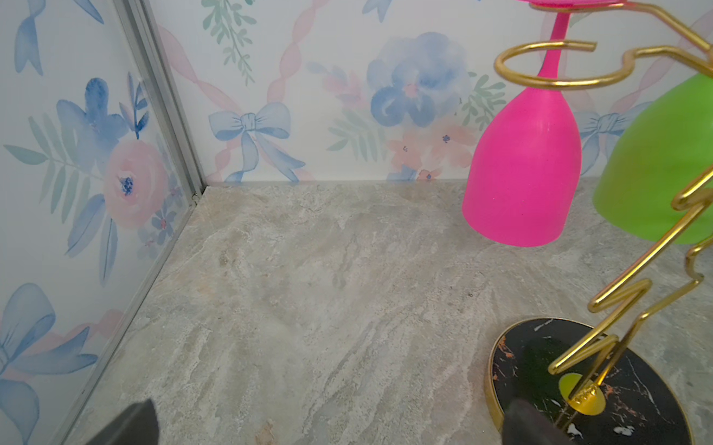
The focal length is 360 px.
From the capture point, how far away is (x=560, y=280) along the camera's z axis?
46.8cm

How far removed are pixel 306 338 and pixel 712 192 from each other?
0.347 meters

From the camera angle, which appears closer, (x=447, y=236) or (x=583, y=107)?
(x=447, y=236)

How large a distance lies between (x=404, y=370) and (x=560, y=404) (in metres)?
0.138

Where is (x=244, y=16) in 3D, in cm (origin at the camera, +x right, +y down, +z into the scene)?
(-16.3, -27.8, 50.8)

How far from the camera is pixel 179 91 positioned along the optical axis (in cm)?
57.3

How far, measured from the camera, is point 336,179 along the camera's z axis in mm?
665

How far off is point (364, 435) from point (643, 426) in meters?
0.234

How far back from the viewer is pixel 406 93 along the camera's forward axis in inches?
22.52

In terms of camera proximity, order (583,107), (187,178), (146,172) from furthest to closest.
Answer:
(187,178) > (583,107) > (146,172)

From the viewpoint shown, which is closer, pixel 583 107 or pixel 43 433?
pixel 43 433

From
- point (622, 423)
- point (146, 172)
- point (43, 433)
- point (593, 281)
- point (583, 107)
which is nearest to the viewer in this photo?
point (622, 423)

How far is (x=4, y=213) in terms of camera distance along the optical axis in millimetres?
320

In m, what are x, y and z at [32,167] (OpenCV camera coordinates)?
(-0.337, -0.054, 0.351)

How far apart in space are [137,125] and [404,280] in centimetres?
44.2

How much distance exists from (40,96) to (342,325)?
402 mm

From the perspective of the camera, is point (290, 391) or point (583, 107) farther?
point (583, 107)

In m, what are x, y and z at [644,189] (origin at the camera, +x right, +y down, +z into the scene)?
(0.218, -0.024, 0.296)

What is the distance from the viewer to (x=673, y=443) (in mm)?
318

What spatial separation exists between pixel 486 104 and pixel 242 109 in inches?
15.44

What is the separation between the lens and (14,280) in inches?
13.08

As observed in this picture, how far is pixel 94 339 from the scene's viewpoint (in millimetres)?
439

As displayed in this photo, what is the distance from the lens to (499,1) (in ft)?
1.638
